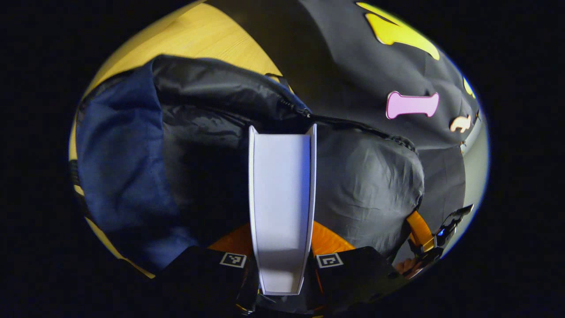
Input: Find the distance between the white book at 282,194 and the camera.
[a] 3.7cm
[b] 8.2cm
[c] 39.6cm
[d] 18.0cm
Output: b
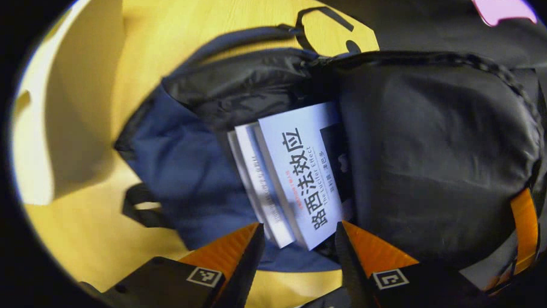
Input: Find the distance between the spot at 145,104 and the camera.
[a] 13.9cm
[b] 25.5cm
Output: a
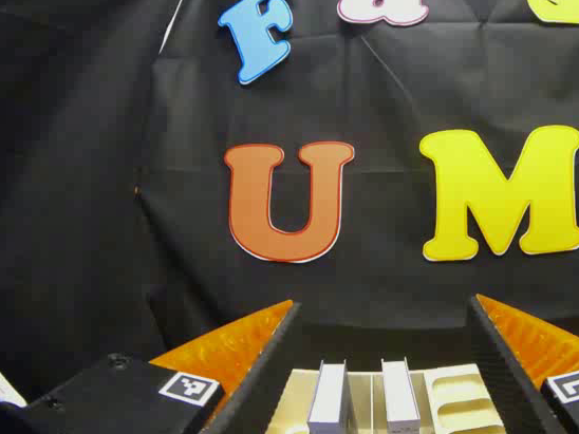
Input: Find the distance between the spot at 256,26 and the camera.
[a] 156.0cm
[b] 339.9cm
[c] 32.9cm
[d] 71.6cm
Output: d
